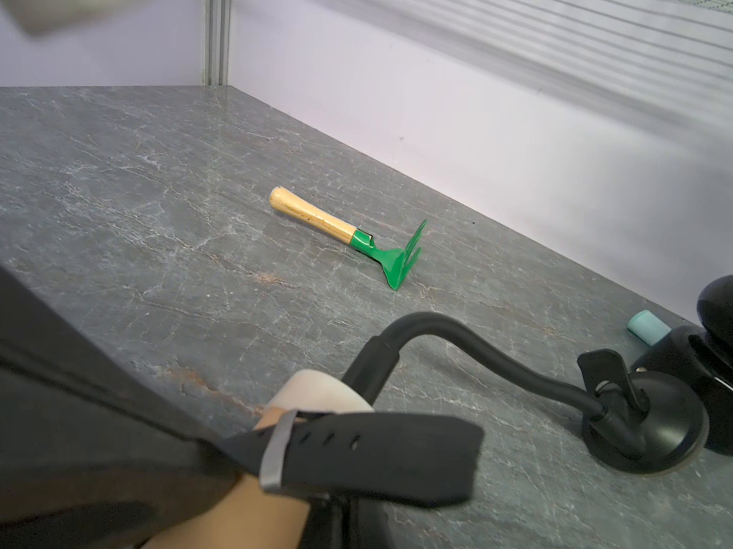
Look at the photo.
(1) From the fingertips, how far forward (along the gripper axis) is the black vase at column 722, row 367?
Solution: About 15.0 centimeters
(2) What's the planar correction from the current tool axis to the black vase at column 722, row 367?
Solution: Right by 29.4 centimeters, then down by 7.7 centimeters
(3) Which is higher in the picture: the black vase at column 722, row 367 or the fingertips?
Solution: The black vase at column 722, row 367
